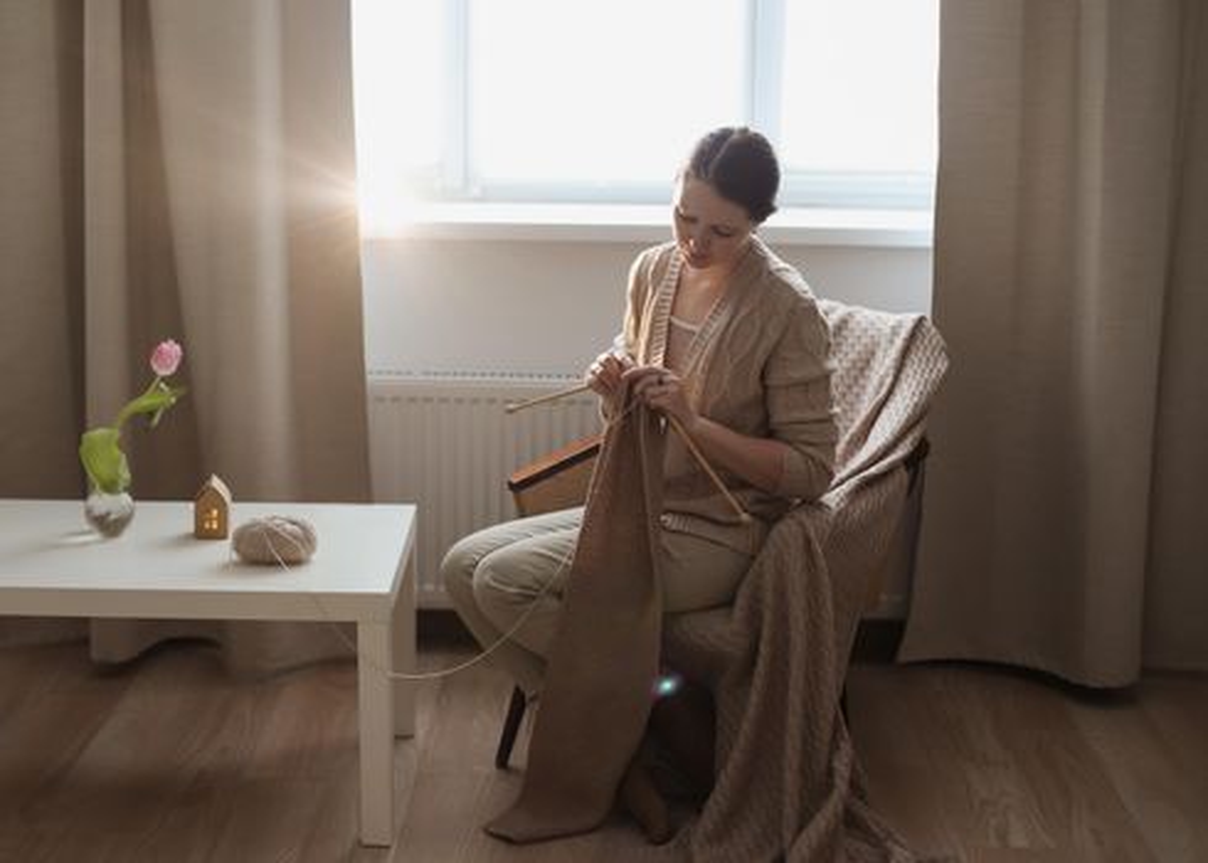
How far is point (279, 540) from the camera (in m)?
2.627
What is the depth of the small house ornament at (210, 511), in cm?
277.0
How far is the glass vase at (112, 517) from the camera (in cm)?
275.4
